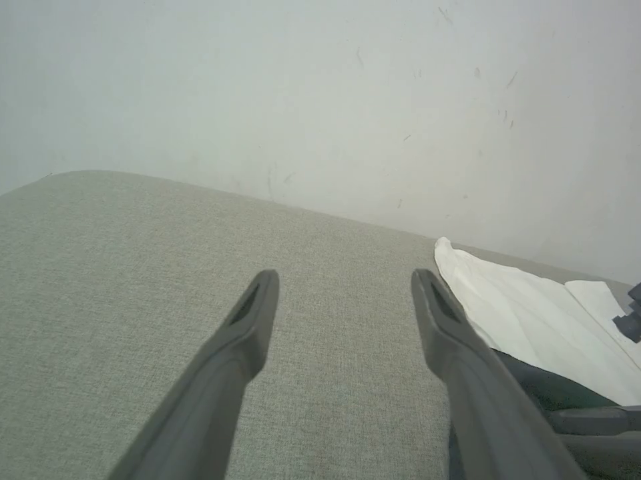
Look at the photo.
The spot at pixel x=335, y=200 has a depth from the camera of 66.4 centimeters.
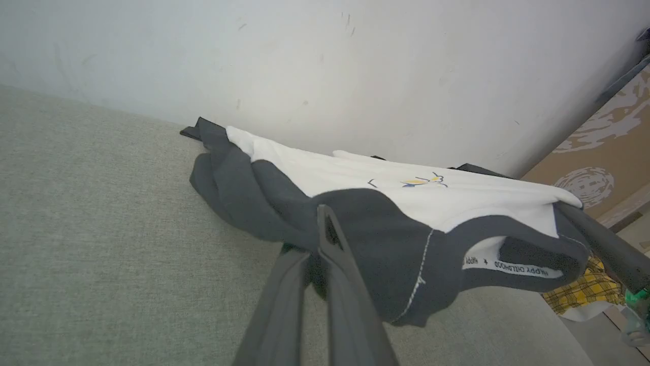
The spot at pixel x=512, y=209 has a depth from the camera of 18.0 centimeters.
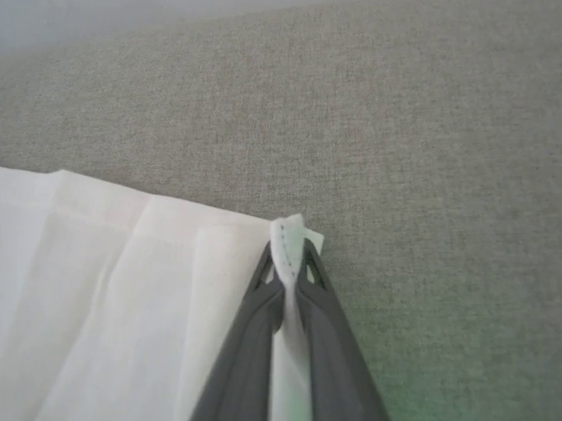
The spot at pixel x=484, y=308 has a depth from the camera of 9.5 centimeters.
